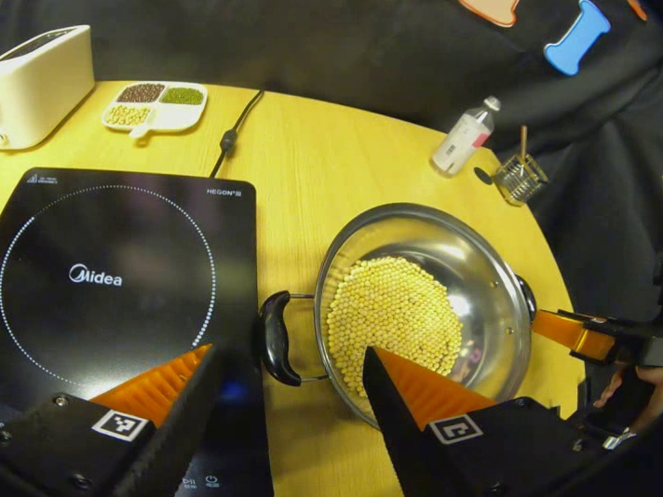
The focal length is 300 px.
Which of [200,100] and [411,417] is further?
[200,100]

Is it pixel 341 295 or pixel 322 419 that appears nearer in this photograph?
pixel 322 419

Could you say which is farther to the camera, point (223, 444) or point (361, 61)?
point (361, 61)

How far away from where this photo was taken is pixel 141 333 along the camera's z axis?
0.551 ft

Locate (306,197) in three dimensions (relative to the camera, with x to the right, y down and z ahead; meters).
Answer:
(-0.030, -0.071, 0.359)

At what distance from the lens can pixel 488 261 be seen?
0.32 meters

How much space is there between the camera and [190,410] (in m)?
0.09

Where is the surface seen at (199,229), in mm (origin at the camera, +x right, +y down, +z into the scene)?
(-110, -17, 231)

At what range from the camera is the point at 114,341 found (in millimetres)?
156

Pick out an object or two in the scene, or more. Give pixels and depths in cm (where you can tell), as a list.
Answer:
- steel pot (487, 261): 31.9 cm
- power cable (231, 134)
- cream toaster (30, 84)
- black induction cooktop (109, 288): 17.4 cm

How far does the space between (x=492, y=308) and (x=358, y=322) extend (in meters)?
0.17

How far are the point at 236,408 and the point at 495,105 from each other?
541 mm

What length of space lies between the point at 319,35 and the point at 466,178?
1.332ft

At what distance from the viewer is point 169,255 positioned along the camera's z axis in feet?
0.68

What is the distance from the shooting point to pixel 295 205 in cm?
34.6

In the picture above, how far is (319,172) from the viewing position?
1.288 ft

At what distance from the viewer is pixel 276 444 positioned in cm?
19.7

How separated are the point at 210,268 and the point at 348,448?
0.22 m
